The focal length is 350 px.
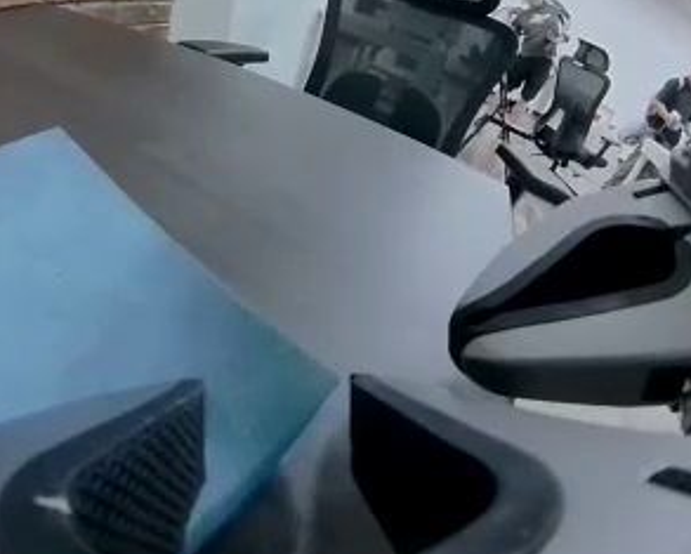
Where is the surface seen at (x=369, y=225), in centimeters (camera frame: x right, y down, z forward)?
(1.6, -3.4, 23.8)

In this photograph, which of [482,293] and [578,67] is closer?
[482,293]

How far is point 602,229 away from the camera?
128mm

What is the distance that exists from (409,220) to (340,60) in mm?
821

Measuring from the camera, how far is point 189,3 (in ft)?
2.15

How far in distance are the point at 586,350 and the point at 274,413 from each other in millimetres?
104

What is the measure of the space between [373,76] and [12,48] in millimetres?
835

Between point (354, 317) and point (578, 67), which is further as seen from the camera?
point (578, 67)

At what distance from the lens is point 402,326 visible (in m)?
0.19

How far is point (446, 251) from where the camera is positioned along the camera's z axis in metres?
0.25

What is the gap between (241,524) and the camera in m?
0.10

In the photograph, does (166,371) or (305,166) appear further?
(305,166)

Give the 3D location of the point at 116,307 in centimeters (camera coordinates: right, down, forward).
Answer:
(-8.8, 1.5, 12.3)

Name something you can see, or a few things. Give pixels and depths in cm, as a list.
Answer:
- black office chair (409, 45): 84.2 cm

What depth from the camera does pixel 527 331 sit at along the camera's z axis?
113mm

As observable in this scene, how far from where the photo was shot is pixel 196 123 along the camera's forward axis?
25.3cm

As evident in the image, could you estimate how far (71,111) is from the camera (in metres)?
0.21

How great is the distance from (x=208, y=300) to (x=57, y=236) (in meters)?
0.08
